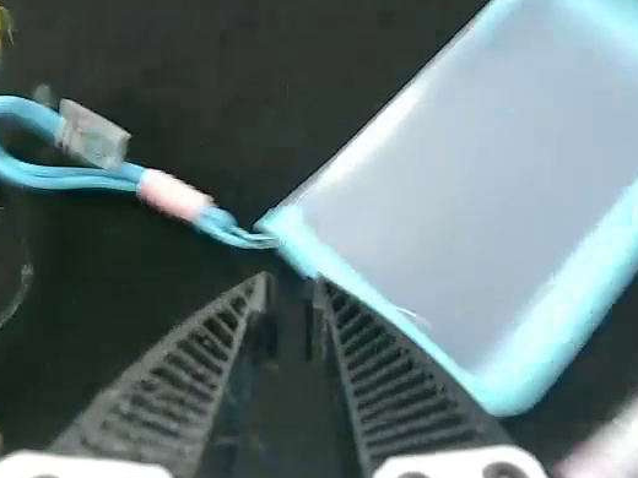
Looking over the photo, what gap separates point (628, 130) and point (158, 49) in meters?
0.25

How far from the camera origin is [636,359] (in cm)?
24.9

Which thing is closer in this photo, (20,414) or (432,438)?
(432,438)

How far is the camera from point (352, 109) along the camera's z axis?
28.7 centimetres

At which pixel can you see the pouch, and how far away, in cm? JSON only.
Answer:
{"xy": [502, 201], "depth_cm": 27.1}

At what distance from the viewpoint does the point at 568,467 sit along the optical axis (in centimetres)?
23.6

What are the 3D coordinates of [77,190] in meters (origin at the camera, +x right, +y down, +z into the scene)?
(-0.119, -0.024, 0.273)

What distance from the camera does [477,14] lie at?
12.11 inches

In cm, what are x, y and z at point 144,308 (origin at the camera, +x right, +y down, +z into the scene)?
(-8.0, 3.2, 25.5)

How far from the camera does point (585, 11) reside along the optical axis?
1.006 ft

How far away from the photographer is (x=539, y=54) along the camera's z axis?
298 mm

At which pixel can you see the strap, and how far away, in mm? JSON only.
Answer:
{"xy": [171, 191], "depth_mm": 263}

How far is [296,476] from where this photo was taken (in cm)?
23.6

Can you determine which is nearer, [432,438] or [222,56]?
[432,438]

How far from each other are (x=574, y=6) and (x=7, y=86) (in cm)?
31.1

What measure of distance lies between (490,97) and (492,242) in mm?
79

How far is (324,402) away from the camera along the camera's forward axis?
244 millimetres

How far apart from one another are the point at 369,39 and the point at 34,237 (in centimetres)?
19.9
